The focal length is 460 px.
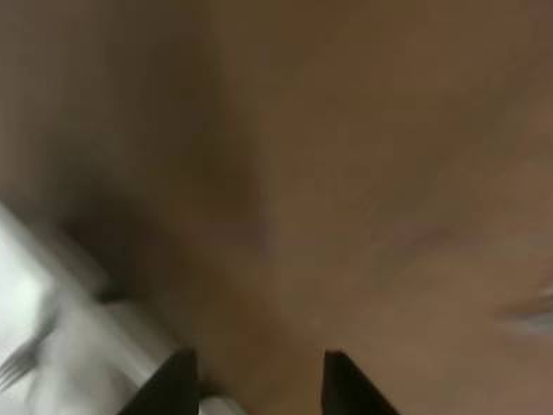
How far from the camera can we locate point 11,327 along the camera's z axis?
42.5 cm

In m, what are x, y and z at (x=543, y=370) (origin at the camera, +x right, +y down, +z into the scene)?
(0.123, 0.075, 0.214)

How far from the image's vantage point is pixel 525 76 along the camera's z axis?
19.1 centimetres

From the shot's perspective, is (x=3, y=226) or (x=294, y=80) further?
(x=3, y=226)

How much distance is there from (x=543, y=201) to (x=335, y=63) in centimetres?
11.4

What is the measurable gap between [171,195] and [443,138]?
0.585ft

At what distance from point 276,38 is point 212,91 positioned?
53 mm

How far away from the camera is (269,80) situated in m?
0.251

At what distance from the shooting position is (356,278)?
25.1 centimetres

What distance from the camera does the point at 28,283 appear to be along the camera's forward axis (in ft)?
1.332

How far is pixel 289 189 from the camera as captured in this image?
0.261 meters

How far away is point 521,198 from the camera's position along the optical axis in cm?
20.2

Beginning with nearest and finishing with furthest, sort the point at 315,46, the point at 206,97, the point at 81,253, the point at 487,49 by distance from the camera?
1. the point at 487,49
2. the point at 315,46
3. the point at 206,97
4. the point at 81,253

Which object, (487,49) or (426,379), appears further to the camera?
(426,379)

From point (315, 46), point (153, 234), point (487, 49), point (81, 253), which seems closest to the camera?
point (487, 49)

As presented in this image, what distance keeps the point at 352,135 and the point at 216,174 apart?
93mm

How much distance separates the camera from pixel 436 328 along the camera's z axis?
23.5cm

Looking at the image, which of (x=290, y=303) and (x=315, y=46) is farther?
(x=290, y=303)

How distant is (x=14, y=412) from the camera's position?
45.3cm

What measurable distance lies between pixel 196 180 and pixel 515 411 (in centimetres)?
21.6

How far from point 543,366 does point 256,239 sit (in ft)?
0.524

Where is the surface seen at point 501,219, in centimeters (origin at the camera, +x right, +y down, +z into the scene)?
(10.1, 0.5, 20.8)

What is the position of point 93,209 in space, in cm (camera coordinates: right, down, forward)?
(-14.6, 0.2, 35.5)
